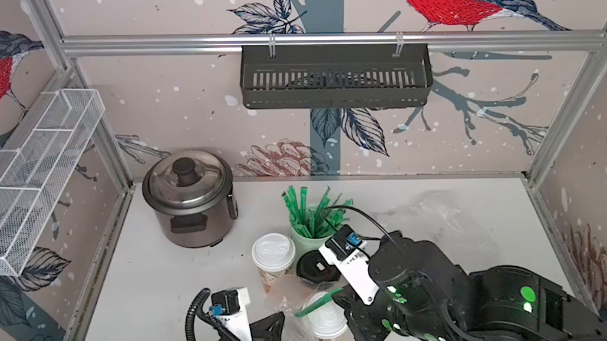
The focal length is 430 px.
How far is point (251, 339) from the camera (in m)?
0.610
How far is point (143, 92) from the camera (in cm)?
107.3
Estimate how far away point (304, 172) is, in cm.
127.8
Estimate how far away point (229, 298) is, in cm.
59.7
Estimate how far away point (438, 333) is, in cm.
43.6
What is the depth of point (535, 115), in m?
1.118
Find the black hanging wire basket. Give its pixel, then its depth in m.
(275, 76), 0.961 m
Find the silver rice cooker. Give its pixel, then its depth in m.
(193, 202), 0.945 m
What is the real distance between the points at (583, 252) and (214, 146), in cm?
99.2
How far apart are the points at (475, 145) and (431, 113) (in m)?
0.179
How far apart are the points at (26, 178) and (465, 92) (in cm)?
100.0
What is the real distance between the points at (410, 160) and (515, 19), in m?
0.435
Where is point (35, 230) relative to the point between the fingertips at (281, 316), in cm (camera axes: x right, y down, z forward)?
-42.0, -14.2, 1.7
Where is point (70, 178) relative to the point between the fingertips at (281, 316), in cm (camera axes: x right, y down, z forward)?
-40.8, -23.7, 10.5
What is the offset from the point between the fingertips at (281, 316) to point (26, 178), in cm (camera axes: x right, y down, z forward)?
-48.4, -23.6, 9.2
